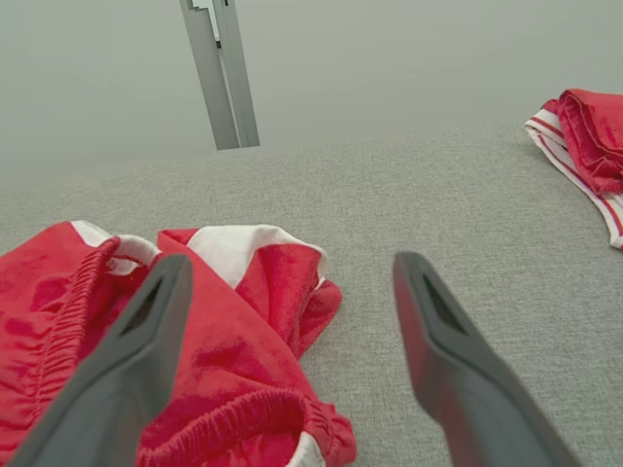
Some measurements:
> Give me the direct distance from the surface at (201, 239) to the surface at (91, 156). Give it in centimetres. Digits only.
70.7
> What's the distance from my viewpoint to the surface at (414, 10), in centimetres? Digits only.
72.4
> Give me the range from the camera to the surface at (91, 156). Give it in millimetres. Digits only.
866
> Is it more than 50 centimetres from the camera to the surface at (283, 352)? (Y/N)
N
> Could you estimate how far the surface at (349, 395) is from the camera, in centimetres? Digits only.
23.5
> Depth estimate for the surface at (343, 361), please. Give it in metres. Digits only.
0.250
